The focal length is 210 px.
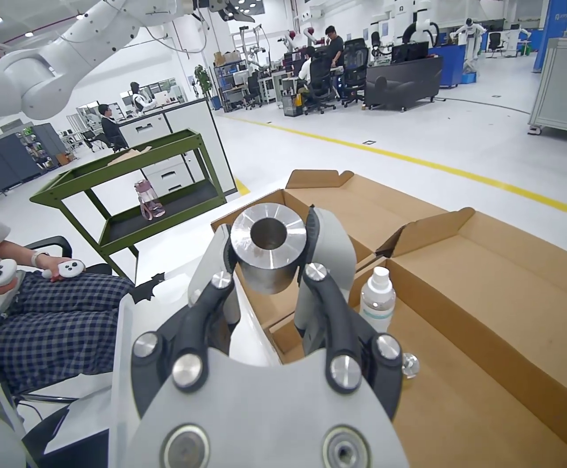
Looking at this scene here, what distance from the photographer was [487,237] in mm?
369

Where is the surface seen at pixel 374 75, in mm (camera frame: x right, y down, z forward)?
(1557, -2360, 3178)

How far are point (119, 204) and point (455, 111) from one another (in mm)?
4648

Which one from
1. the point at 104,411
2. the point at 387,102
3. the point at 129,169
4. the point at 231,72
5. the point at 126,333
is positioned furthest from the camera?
the point at 231,72

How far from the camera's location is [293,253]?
0.352ft

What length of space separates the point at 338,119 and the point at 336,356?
156.88 inches

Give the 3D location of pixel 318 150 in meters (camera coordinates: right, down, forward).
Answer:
(0.515, -0.903, 2.546)

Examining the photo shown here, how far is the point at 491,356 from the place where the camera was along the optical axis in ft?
0.719

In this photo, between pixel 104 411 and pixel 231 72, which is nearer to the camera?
pixel 104 411

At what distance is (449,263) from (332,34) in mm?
4939

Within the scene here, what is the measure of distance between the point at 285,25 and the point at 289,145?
5236 millimetres

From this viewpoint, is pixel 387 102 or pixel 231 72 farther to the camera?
pixel 231 72

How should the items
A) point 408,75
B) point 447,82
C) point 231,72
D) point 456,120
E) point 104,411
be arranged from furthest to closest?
point 231,72 > point 447,82 > point 408,75 > point 456,120 > point 104,411

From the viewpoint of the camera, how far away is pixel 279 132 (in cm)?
357.1

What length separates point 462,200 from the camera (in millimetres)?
1301

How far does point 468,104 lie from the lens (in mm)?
2903

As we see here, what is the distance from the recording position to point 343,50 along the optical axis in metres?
3.804

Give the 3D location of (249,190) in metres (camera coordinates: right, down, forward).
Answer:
(-0.260, -0.340, 2.089)

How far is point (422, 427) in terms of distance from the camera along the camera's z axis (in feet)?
0.704

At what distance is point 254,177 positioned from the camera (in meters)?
2.325

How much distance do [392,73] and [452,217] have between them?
12.023ft

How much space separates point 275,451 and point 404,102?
4.091 metres

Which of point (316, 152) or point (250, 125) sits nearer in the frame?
point (316, 152)
